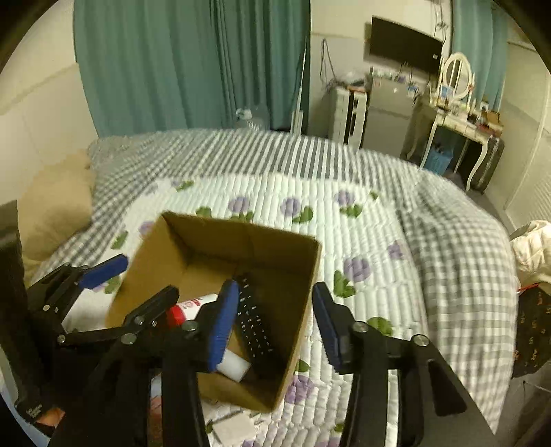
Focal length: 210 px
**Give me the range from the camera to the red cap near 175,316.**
Roughly 21.8cm.

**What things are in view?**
A bed with floral and checked covers, an open box with a remote and a white bottle inside, a pillow, teal curtains, a wall-mounted screen, a mirror and a small table.

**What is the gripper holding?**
The gripper doesn't appear to be clearly holding anything.

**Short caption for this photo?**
Robot grippers over a bedroom bed

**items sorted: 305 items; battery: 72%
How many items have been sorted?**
305 items

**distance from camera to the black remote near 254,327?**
It's about 25.9cm away.

